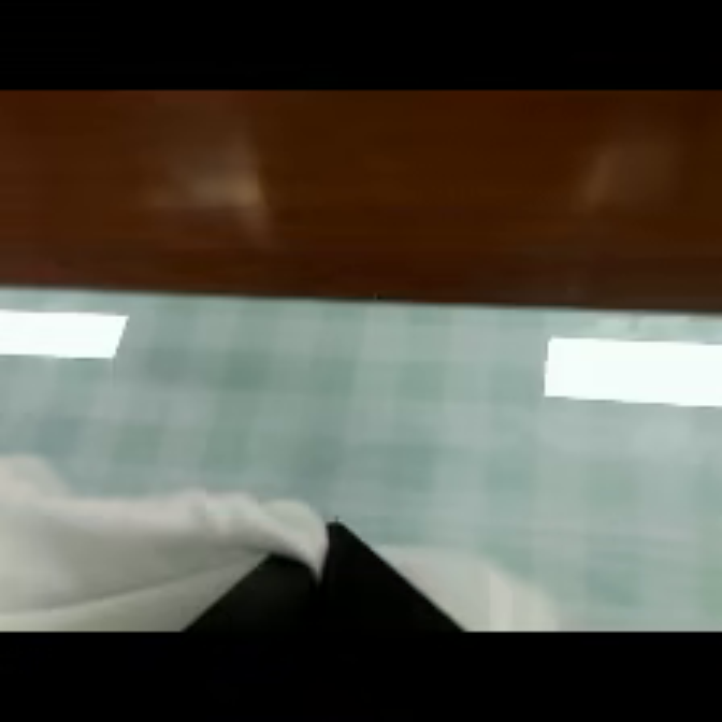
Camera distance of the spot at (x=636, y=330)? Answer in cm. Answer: approximately 62.8 centimeters
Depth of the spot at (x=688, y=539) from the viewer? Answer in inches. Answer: approximately 21.4 inches
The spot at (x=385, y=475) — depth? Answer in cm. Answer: approximately 59.6 centimeters
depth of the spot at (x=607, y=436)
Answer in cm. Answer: approximately 58.8 centimeters
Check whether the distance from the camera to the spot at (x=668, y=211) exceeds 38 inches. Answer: no
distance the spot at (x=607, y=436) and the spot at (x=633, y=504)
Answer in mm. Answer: approximately 58 millimeters
